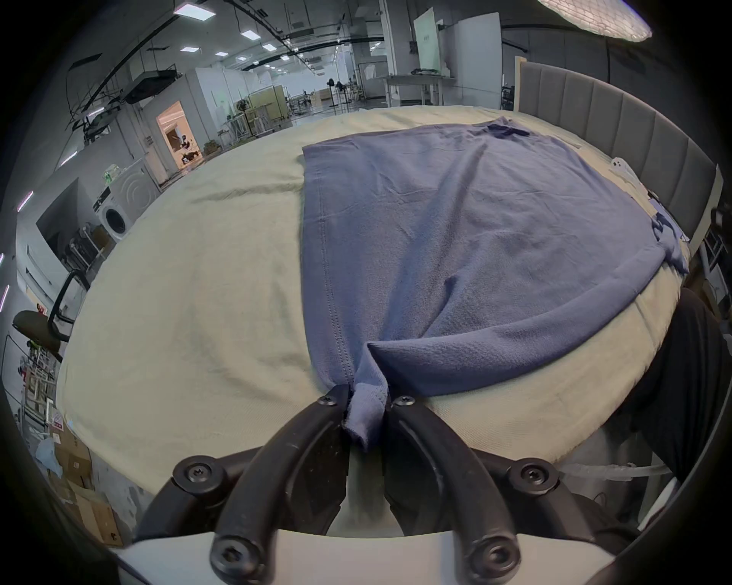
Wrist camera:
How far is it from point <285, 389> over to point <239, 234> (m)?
0.178 m.

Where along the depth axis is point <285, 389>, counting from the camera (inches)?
4.4 in.

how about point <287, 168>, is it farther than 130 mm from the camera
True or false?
True.

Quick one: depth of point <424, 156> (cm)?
26.9 cm.

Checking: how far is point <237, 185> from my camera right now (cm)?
31.6 cm.

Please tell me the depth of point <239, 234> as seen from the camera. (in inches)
8.1 in.

